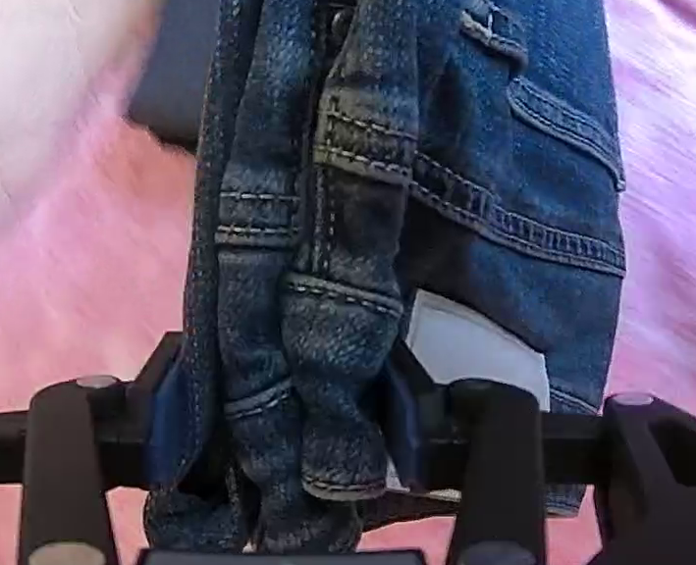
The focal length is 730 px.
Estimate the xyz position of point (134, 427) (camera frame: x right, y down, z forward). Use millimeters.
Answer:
(-29, 21, 98)

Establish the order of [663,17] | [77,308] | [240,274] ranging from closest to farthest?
1. [240,274]
2. [663,17]
3. [77,308]

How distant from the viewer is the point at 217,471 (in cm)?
13.1

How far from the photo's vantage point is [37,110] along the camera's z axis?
850mm

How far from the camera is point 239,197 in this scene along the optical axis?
11.8 centimetres

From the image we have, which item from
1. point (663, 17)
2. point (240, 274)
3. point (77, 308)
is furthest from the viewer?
point (77, 308)

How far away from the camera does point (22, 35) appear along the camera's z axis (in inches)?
31.09

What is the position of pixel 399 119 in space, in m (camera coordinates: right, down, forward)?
(0.008, -0.026, 0.114)

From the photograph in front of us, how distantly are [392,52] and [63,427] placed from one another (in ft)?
0.245

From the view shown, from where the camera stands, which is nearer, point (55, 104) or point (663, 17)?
point (663, 17)

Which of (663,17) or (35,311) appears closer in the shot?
(663,17)

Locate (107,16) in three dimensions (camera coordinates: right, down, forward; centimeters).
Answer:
(-28.9, -31.7, 80.6)

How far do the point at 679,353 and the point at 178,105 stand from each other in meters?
0.441

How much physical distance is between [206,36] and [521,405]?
0.565 meters

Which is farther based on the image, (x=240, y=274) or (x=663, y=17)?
(x=663, y=17)

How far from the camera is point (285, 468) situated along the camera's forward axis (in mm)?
127

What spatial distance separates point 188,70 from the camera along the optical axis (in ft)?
1.963

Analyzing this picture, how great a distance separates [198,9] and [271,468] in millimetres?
570

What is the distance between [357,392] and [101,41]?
823 millimetres

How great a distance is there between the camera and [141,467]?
0.318ft

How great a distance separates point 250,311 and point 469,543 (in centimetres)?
6.2

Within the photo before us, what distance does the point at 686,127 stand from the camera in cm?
39.9

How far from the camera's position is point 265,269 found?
0.120 metres
